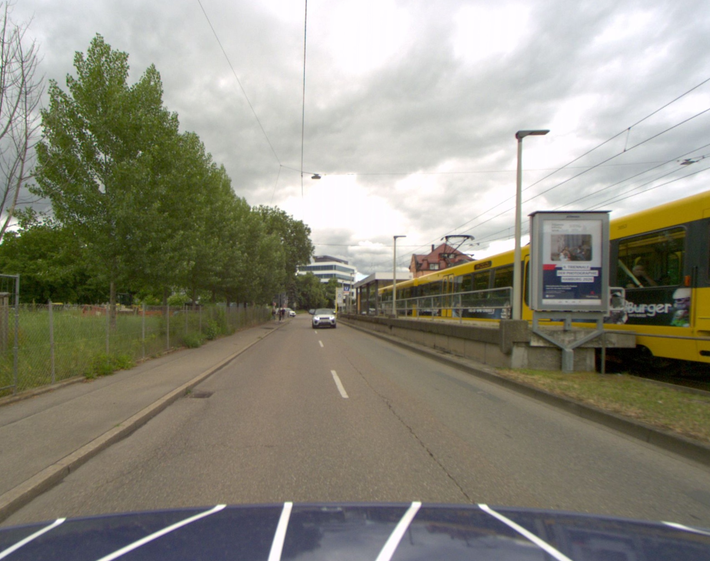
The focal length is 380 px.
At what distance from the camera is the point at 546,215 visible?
8303 mm

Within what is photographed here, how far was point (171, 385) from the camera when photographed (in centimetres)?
761

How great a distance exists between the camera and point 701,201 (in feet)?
26.1

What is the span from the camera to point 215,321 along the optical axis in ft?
58.5

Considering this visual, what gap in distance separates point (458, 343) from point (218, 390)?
676 centimetres

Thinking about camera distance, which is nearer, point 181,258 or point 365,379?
point 365,379

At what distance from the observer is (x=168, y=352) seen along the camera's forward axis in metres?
11.8

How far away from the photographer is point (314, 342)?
17622 mm

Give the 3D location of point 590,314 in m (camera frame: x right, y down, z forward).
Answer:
(4.48, 0.72, 8.40)

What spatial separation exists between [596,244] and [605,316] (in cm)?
144

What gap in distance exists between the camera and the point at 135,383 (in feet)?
24.9

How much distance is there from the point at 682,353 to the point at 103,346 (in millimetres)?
11786

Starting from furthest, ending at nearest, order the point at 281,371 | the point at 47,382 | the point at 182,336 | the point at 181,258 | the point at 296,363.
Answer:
1. the point at 182,336
2. the point at 181,258
3. the point at 296,363
4. the point at 281,371
5. the point at 47,382

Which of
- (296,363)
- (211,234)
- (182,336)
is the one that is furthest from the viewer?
(211,234)

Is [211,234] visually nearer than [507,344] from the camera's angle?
No

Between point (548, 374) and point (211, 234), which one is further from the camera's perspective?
point (211, 234)

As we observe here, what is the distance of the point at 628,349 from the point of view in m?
8.64

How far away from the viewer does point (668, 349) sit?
8.16 meters

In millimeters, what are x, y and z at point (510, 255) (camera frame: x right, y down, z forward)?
(4989, -778, 14021)

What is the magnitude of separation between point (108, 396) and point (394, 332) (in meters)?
14.5

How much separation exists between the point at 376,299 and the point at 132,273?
51.0ft

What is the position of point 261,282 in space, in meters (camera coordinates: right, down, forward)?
(-8.02, 0.18, 30.72)

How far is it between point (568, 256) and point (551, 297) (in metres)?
0.88
